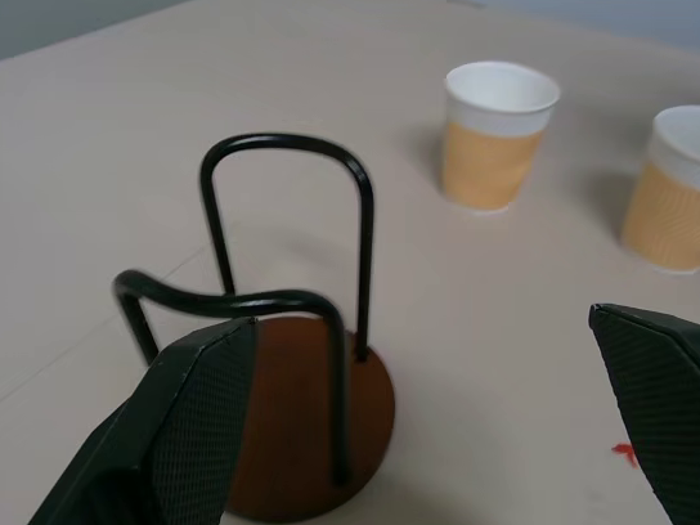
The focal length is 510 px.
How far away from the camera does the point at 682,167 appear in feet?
0.88

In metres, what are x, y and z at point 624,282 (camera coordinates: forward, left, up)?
(0.309, -0.171, -0.012)

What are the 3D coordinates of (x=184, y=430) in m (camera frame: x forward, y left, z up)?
(0.069, 0.022, -0.023)

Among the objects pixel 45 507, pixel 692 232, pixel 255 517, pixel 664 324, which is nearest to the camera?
pixel 45 507

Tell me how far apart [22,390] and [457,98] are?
28.6 centimetres

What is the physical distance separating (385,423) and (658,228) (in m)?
0.20

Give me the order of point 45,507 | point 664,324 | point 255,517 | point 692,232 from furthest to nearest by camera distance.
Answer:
point 692,232, point 255,517, point 664,324, point 45,507

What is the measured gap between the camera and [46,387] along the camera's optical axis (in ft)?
0.84

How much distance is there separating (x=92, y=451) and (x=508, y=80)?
0.34 meters

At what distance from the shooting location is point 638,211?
0.30 meters

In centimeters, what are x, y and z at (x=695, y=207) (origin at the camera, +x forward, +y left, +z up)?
(27.5, -19.3, 3.1)

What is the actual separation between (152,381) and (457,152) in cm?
29.1

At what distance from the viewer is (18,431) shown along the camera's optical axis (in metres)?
0.24

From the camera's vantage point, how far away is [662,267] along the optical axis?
31.1cm

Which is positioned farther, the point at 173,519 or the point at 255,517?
the point at 255,517

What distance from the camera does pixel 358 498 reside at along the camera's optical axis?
21.2cm

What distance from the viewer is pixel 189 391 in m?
0.07

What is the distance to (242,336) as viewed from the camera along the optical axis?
0.10m

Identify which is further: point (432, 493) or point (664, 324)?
point (432, 493)

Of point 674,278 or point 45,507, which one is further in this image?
point 674,278

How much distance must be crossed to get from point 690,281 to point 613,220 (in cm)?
6.4

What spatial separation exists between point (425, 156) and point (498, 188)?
0.268 feet

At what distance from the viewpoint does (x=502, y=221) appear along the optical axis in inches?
13.74
